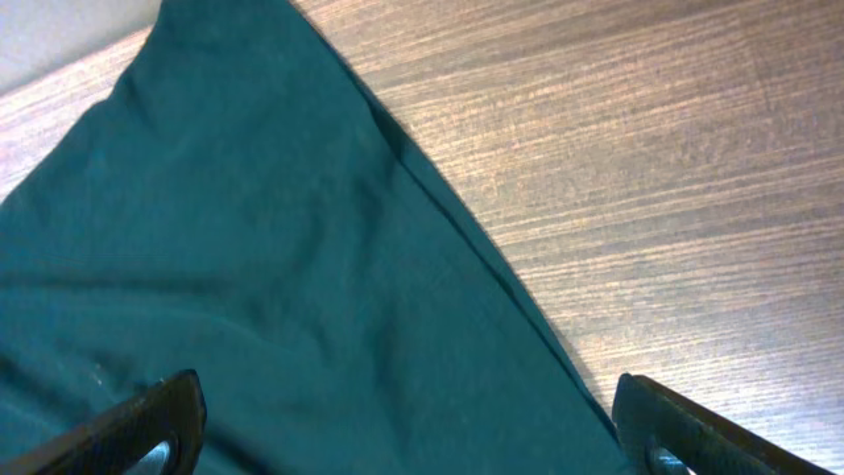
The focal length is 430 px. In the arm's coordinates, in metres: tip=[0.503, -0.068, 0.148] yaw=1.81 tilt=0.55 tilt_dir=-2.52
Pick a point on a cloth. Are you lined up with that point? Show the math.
Cloth: at (244, 243)
Going straight down, the gripper lands at: (479, 317)
Offset right in the picture ~ -0.159 m
Offset up in the picture ~ 0.044 m
Picture right, in the arm's axes = (cos(yaw), sin(yaw)) = (cos(1.81), sin(1.81)) = (-0.237, 0.972)
Picture up, in the arm's axes = (-sin(yaw), cos(yaw)) = (-0.972, -0.237)
Move = offset right * picture right + offset up * picture up = -0.159 * (-0.237, 0.972) + 0.044 * (-0.972, -0.237) = (-0.005, -0.165) m
Target = tip + move = (0.503, -0.068) + (-0.005, -0.165) = (0.498, -0.233) m
Length of the move = sqrt((-0.005)**2 + (-0.165)**2) = 0.165 m
Lined up (within 0.02 m)? 0.165 >= 0.02, so no
